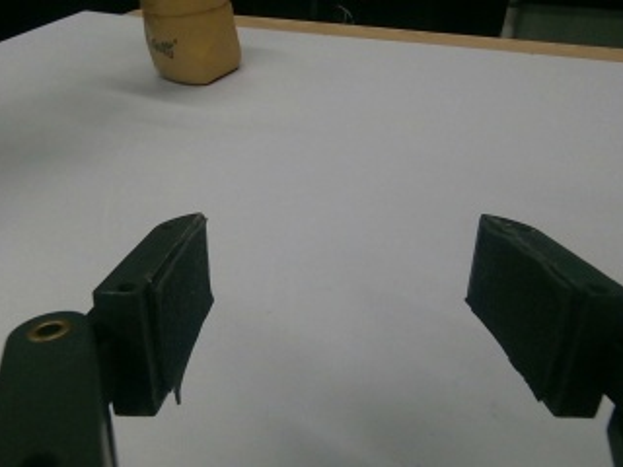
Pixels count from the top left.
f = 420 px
The spot at [164, 316] has a depth from the camera of 7.5 cm.
The spot at [622, 431] and the spot at [294, 329] sit about 12.1 cm from each other.
From the lens, the spot at [555, 96] is about 30.1 cm away.
